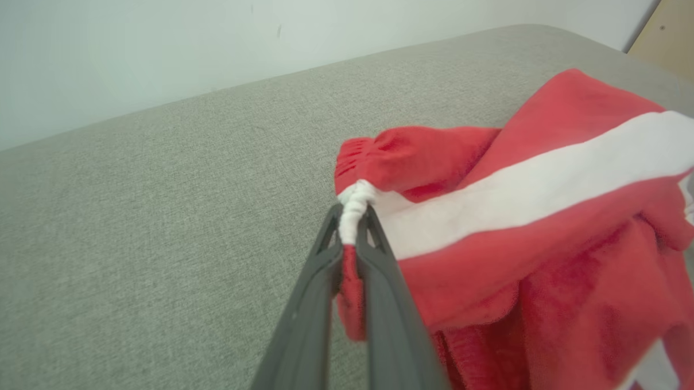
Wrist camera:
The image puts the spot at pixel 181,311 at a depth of 0.132 metres.
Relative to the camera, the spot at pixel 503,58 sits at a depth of 0.346 metres.
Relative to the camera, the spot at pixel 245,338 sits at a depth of 0.125 metres.
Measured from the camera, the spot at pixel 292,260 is 0.151 metres away.
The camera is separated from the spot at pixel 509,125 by 0.179 metres.
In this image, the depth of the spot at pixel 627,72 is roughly 0.336 metres.
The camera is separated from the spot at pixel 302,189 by 0.185 metres.
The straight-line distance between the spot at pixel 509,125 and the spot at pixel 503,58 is 0.227 metres.
